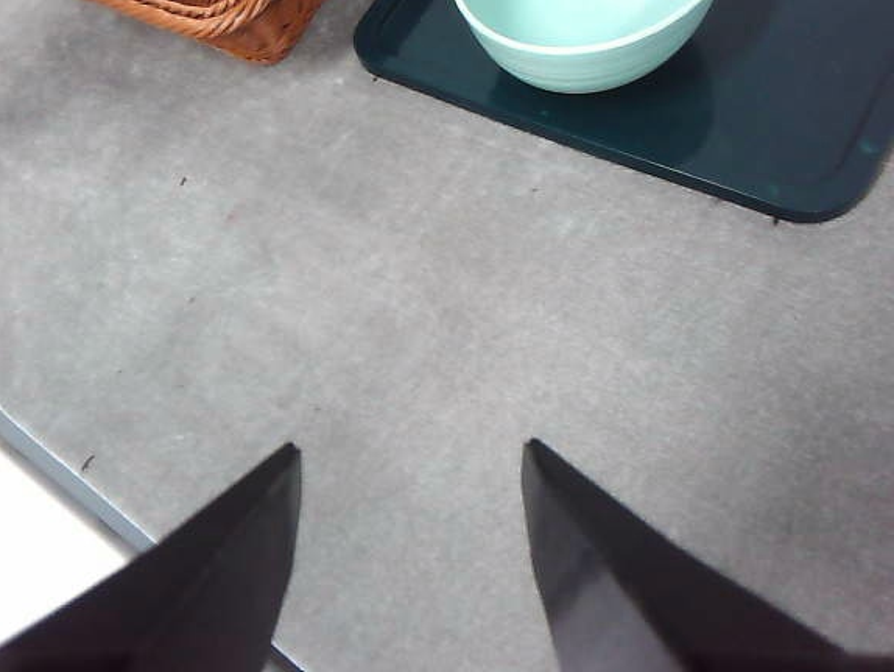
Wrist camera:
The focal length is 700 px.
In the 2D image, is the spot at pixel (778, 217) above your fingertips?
yes

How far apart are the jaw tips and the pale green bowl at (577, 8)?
12.2 inches

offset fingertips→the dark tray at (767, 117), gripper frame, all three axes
6.2 inches to the right, 1.3 inches up, 8.5 inches forward

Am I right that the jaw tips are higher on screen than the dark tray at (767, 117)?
no

